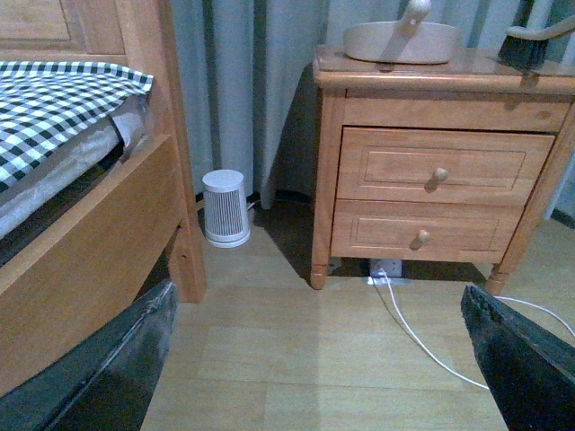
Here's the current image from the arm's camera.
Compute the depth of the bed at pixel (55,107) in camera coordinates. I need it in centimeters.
38.1 centimeters, roughly.
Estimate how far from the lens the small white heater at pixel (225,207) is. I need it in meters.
0.976 meters or so.
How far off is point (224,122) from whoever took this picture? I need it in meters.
Around 1.043 meters.
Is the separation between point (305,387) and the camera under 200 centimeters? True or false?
true
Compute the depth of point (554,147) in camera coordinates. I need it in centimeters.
Roughly 65.8 centimeters from the viewpoint.
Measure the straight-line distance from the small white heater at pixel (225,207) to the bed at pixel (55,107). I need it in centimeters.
Around 60.6 centimeters.
